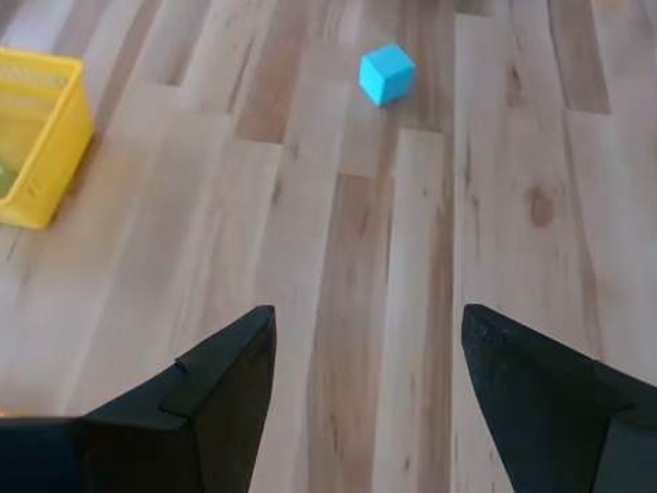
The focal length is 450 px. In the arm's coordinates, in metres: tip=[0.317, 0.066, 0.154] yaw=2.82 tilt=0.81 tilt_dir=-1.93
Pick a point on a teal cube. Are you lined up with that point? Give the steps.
Teal cube: pixel (386, 71)
Spot straight below the gripper: (342, 411)
Error right in the picture ~ 0.033 m
Error up in the picture ~ 0.243 m
Picture right, in the arm's axes = (cos(yaw), sin(yaw)) = (cos(2.82), sin(2.82)) = (-0.949, 0.316)
Picture up, in the arm's axes = (-sin(yaw), cos(yaw)) = (-0.316, -0.949)
Move = error right * picture right + error up * picture up = 0.033 * (-0.949, 0.316) + 0.243 * (-0.316, -0.949) = (-0.108, -0.220) m
Goal = tip + move = (0.317, 0.066) + (-0.108, -0.220) = (0.209, -0.154) m
Distance to move = sqrt((-0.108)**2 + (-0.220)**2) = 0.245 m
Lined up (within 0.02 m)? 0.245 >= 0.02, so no
